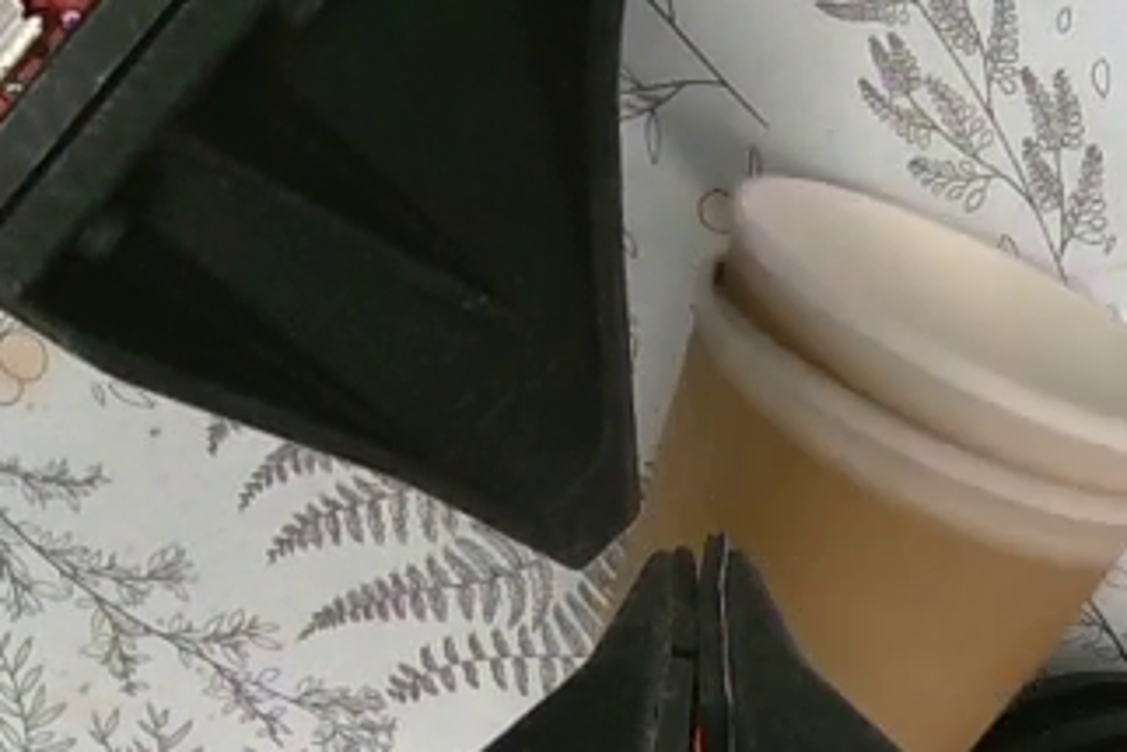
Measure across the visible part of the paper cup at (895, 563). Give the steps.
True size: about 6.8 cm
Opposite edges: (660, 450), (1057, 641)
Size in pixels = sqrt((1057 - 660)^2 + (641 - 450)^2) = 441 px
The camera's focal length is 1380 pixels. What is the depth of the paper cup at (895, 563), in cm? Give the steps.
Distance = focal length * true size / size in pixels = 1380 * 6.8 / 441 = 21.3 cm
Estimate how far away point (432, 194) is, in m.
0.139
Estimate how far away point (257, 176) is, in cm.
13.2
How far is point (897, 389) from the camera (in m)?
0.195
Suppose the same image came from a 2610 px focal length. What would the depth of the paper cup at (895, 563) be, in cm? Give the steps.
Distance = focal length * true size / size in pixels = 2610 * 6.8 / 441 = 40.2 cm
